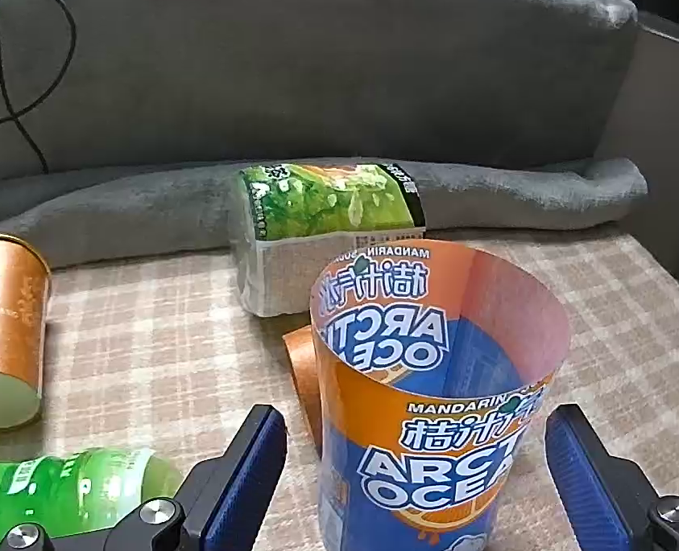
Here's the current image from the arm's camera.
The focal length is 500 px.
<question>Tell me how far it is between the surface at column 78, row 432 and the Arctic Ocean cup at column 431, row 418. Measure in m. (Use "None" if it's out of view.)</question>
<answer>0.200 m</answer>
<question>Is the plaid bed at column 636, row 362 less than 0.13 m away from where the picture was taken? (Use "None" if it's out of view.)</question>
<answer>no</answer>
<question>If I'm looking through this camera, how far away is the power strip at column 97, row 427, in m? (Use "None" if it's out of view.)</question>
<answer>None</answer>
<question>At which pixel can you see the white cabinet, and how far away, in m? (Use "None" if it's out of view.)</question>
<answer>None</answer>
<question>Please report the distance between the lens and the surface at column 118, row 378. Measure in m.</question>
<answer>0.249 m</answer>
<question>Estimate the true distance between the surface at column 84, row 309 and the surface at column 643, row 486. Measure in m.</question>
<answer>0.307 m</answer>
